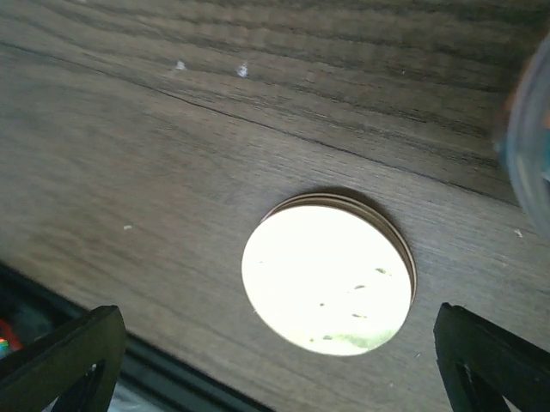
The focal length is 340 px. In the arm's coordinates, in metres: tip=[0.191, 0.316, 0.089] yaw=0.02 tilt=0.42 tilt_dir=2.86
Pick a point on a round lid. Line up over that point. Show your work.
Round lid: at (326, 279)
Spot straight below the gripper: (333, 244)
Gap right in the image ≈ -0.002 m
Gap up in the image ≈ -0.018 m
Image right, in the arm's axes = (cos(yaw), sin(yaw)) = (cos(0.02), sin(0.02)) = (1.000, 0.020)
Image up, in the arm's axes = (-sin(yaw), cos(yaw)) = (-0.020, 1.000)
Move = gap right * image right + gap up * image up = -0.002 * (1.000, 0.020) + (-0.018) * (-0.020, 1.000) = (-0.002, -0.018) m
New position = tip + move = (0.191, 0.316) + (-0.002, -0.018) = (0.189, 0.298) m
Length of the move = sqrt((-0.002)^2 + (-0.018)^2) = 0.018 m
Lined up already (within 0.02 m)? 0.018 < 0.02, so yes
